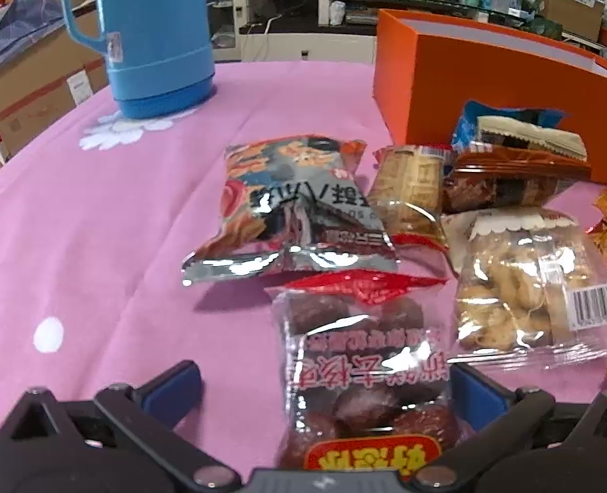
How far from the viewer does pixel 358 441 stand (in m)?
0.097

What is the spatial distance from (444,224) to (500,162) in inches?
1.99

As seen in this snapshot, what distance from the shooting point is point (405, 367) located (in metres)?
0.110

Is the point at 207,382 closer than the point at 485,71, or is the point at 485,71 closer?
the point at 207,382

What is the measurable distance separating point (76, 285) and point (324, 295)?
0.143 metres

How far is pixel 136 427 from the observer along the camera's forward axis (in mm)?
71

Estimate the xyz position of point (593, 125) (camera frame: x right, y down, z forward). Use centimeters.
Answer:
(20.8, -9.4, 20.7)

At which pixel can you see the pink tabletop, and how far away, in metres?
(61,251), 0.197 metres

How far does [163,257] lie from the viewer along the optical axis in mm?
197

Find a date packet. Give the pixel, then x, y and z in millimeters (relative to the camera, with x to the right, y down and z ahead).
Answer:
[356, 373], at (16, 39, 111)

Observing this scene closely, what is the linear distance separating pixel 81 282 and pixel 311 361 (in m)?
0.145

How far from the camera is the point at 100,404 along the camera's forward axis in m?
0.078

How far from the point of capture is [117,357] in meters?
0.156

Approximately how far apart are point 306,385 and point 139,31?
1.237 feet

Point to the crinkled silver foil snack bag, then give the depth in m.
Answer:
[285, 221], 0.176 m

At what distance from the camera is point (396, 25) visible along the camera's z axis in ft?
0.866

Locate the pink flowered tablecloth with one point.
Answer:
[36,241]

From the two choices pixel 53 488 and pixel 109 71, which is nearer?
pixel 53 488

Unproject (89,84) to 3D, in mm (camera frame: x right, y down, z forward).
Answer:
(-777, -593, 1122)

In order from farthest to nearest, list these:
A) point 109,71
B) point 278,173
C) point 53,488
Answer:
point 109,71 → point 278,173 → point 53,488

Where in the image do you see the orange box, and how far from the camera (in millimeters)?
[519,88], 213 millimeters

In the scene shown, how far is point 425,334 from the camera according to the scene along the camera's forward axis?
0.117 metres
